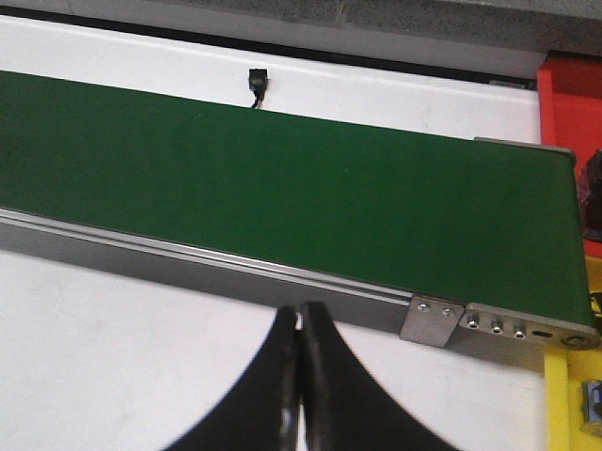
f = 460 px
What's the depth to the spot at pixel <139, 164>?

I'd estimate 14.6 inches.

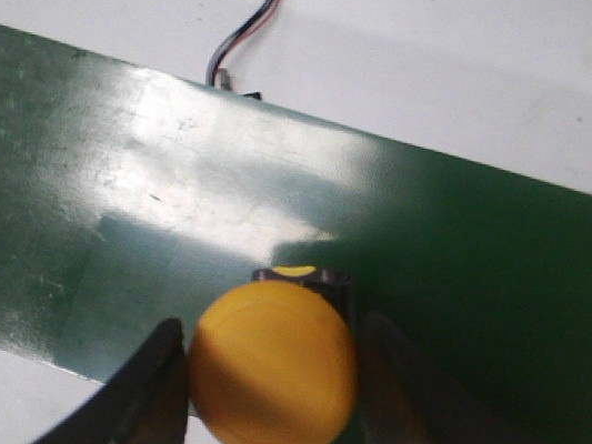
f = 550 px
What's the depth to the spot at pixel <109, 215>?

I'd estimate 9.9 inches.

